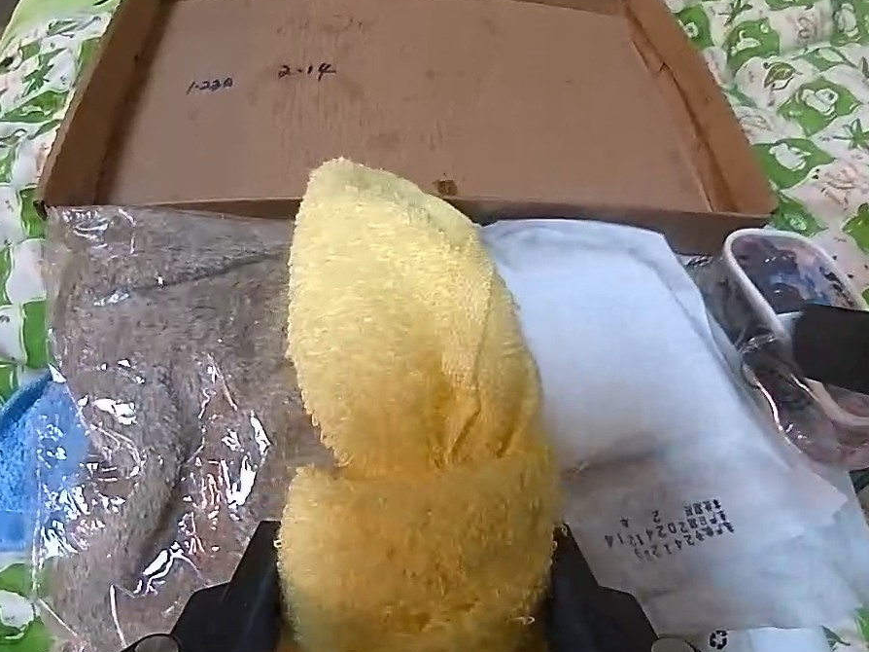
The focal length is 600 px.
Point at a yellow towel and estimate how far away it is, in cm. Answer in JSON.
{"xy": [415, 553], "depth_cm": 9.1}
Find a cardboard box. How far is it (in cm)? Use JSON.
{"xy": [523, 83], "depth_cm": 27.2}
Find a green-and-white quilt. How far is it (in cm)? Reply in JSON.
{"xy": [819, 48], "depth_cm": 26.2}
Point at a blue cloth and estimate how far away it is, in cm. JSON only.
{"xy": [16, 474], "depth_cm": 15.6}
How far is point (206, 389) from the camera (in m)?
0.130
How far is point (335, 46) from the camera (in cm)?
26.8
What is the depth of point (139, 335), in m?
0.131
